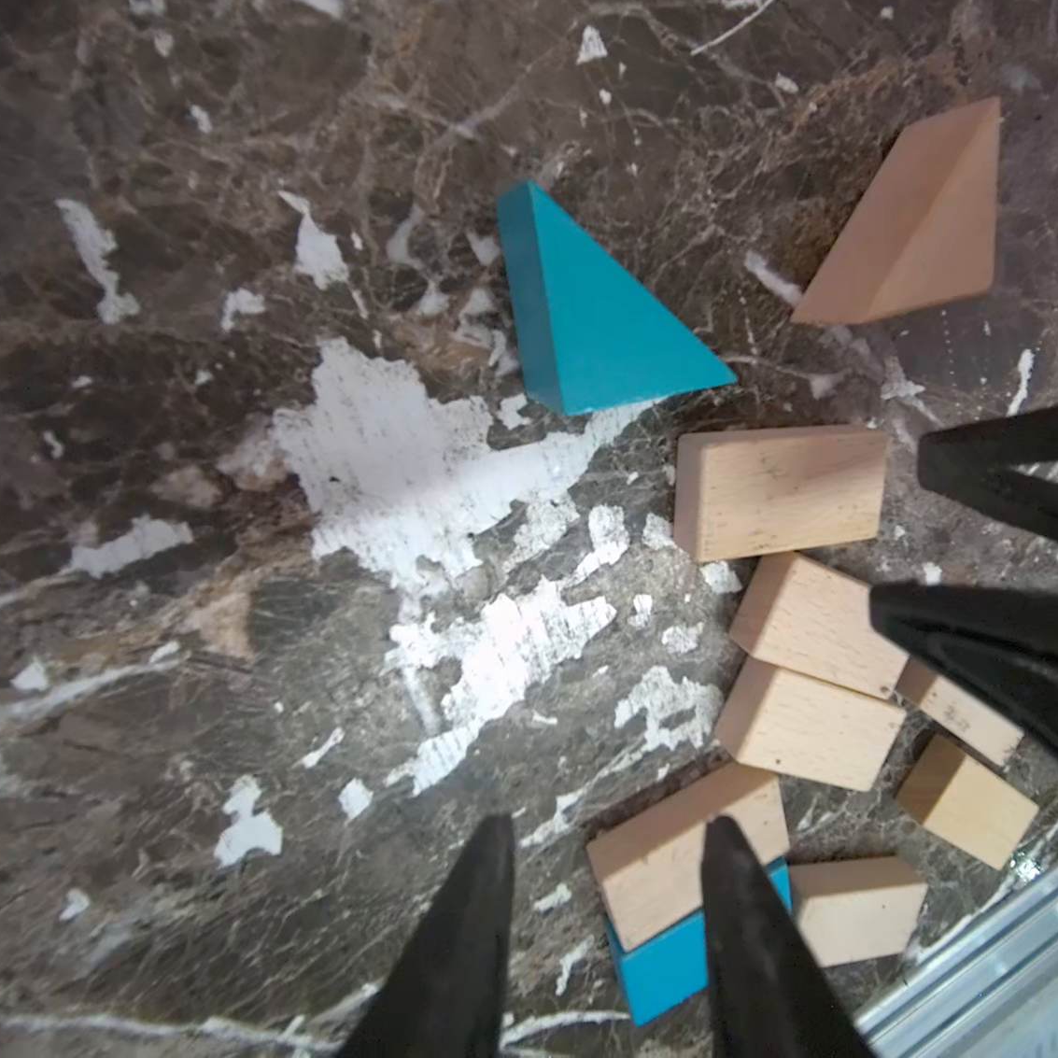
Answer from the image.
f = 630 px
Query: The length of the tan triangle located at [911, 228] is what? Answer in a sentence.
Result: I'd say 5.2 centimetres.
Query: Of the two, the tan triangle located at [911, 228] and the blue rectangle, which one is farther back? Answer in a sentence.
Result: It would be the blue rectangle.
Query: Planning a pinch grasp on the tan triangle located at [911, 228]: how wide is it? Answer in a sentence.
Result: That'd be about 3.7 centimetres.
Query: What is the depth value of the blue triangle located at [597, 326]? Tell me briefly.
Result: Maybe 12.0 centimetres.
